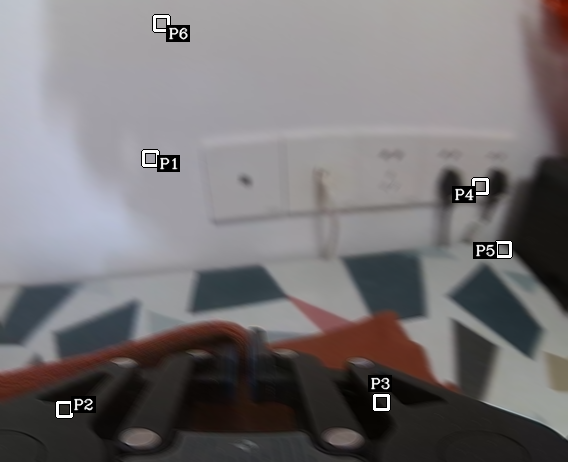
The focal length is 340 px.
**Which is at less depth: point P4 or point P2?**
It's point P2.

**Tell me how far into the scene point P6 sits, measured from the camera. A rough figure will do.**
Looks like 29 cm.

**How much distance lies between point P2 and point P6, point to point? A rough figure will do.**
Approximately 35 cm.

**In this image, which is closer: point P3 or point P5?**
Point P3 is nearer.

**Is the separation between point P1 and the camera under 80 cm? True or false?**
True.

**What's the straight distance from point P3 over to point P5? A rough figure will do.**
approx 47 cm

